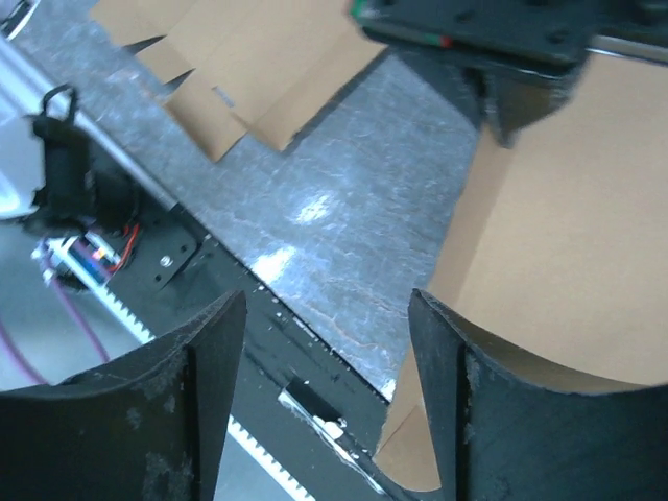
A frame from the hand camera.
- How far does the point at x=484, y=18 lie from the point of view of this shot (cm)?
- The camera is 9.1 cm from the point at x=484, y=18.
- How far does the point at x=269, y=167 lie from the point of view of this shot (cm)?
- The camera is 40.9 cm from the point at x=269, y=167.
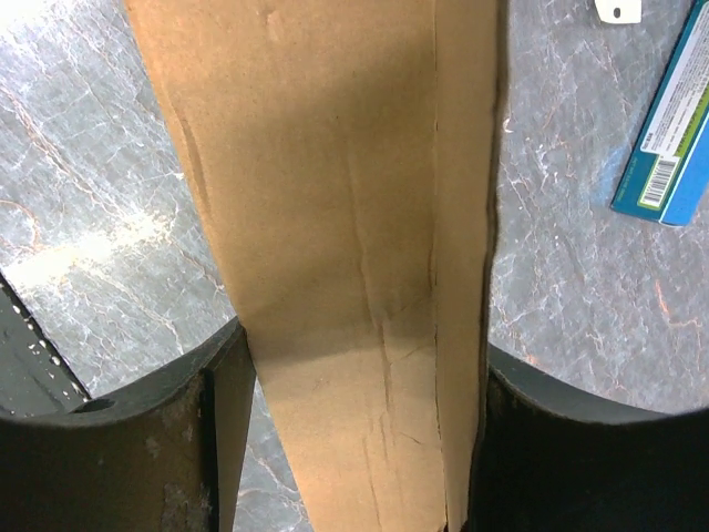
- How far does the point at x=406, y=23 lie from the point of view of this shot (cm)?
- The camera is 8.3 cm from the point at x=406, y=23.
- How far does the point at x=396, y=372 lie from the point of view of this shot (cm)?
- The camera is 13.9 cm from the point at x=396, y=372.
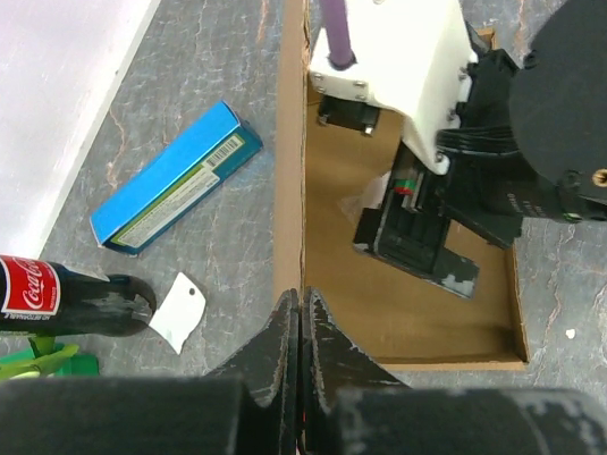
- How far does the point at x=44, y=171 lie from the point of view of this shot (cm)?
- The camera is 55.5 cm from the point at x=44, y=171.
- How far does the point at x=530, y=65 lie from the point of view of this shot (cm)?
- The camera is 12.7 cm from the point at x=530, y=65.
